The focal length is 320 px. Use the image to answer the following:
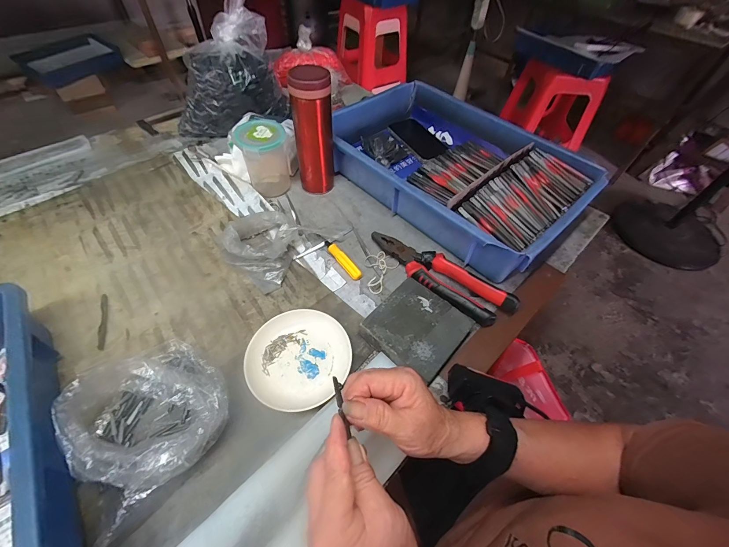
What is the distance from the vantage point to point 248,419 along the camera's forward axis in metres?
0.343

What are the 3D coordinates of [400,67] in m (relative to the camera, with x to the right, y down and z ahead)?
(0.238, -1.353, 2.092)

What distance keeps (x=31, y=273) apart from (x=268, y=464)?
1.412 ft

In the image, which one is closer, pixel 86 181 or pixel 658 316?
pixel 86 181

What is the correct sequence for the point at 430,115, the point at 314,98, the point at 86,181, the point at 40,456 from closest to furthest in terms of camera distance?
the point at 40,456, the point at 314,98, the point at 86,181, the point at 430,115

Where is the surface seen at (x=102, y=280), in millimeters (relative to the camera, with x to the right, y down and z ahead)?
(-361, 9, 439)

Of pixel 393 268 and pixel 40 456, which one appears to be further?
pixel 393 268

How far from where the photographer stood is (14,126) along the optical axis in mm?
1720

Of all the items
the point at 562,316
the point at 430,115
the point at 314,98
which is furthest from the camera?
the point at 562,316

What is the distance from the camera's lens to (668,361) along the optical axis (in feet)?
3.658

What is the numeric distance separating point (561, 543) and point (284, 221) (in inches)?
18.29

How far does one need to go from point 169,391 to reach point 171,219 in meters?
0.297

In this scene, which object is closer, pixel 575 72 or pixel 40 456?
pixel 40 456

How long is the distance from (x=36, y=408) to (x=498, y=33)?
8.501 ft

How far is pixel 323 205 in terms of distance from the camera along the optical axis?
55.6 centimetres

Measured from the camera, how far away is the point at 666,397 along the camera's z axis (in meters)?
1.017

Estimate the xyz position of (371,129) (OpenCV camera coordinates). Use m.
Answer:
(0.015, -0.306, 0.678)

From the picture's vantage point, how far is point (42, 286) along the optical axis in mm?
430

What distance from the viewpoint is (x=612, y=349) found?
1.131 metres

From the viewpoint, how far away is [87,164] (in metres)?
0.585

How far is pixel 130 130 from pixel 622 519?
2.950ft

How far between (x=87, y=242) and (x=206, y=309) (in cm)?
23.3

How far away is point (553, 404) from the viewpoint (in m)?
0.805
